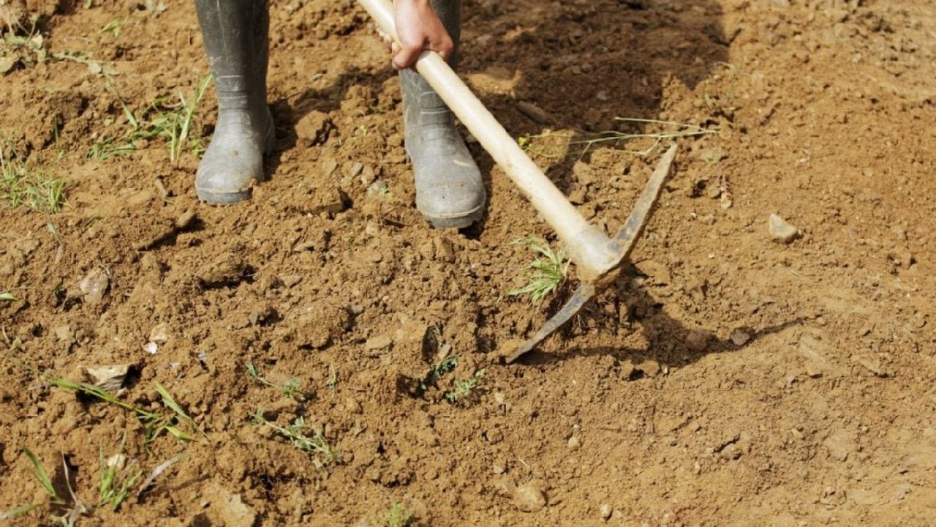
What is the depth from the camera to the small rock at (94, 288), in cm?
260.4
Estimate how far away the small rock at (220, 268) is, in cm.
264.3
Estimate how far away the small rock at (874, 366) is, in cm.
261.7
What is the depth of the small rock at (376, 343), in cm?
250.4
